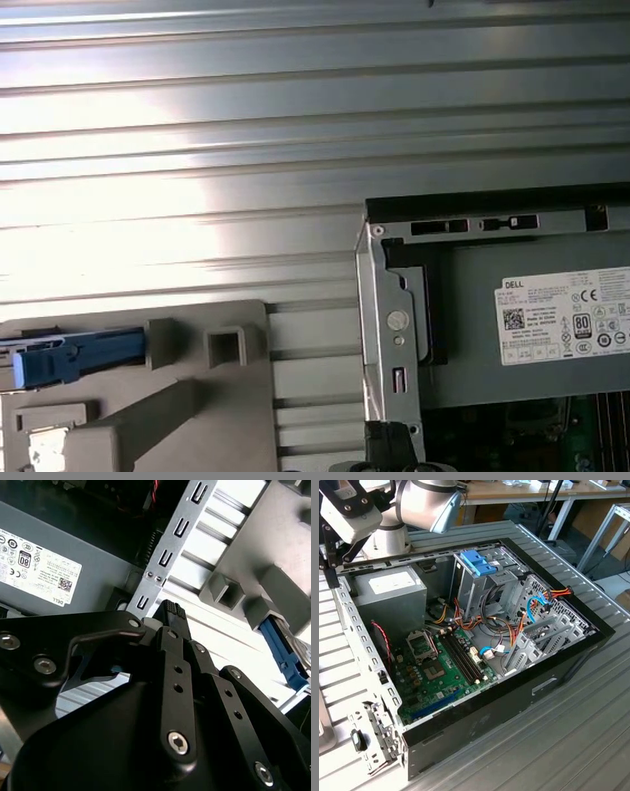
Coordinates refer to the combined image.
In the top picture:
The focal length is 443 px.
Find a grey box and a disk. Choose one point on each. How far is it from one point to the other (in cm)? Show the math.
Grey box: pixel (468, 333), depth: about 21.5 cm
Disk: pixel (56, 363), depth: about 22.2 cm
Offset in the image plane: about 20.8 cm
Depth offset = 22.2 - 21.5 = 0.7 cm
Distance = sqrt(offset in the image plane^2 + depth offset^2) = sqrt(20.8^2 + 0.7^2) = 20.8 cm
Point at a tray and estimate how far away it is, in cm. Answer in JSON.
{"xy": [224, 447], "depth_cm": 35.9}
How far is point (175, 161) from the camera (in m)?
0.375
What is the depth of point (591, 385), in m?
0.216
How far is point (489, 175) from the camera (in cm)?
38.2
